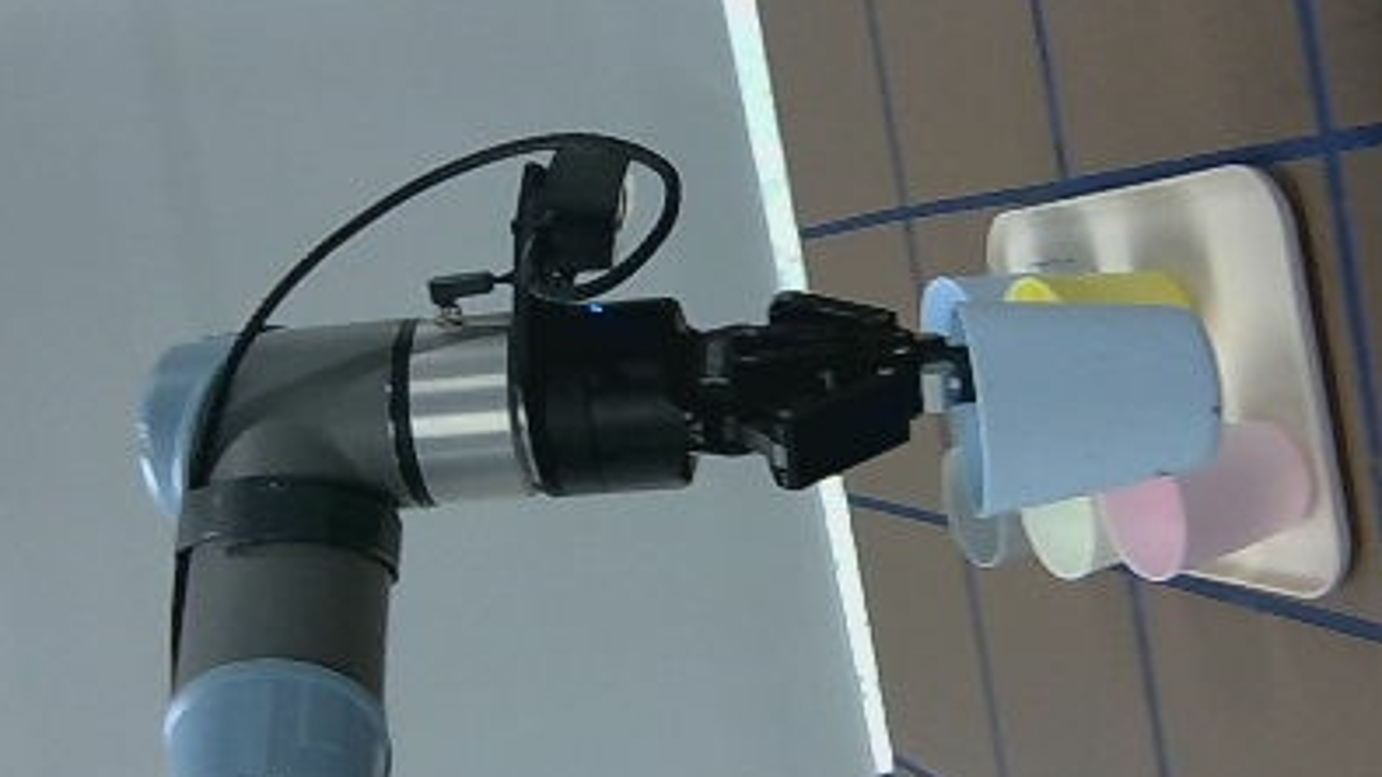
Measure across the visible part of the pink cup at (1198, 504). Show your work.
Real size ≈ 10.3 cm
Endpoints: (1118, 545), (1300, 454)
Size in the image = sqrt((1300 - 1118)^2 + (545 - 454)^2) = 203 px
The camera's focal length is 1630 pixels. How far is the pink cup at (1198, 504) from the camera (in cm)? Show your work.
Distance from the camera = focal length * real size / size in the image = 1630 * 10.3 / 203 = 82.7 cm
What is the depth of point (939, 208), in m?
1.20
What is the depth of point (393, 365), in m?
0.62
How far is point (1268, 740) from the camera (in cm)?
90.3
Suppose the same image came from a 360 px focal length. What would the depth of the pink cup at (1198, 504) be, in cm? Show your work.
Distance from the camera = focal length * real size / size in the image = 360 * 10.3 / 203 = 18.3 cm
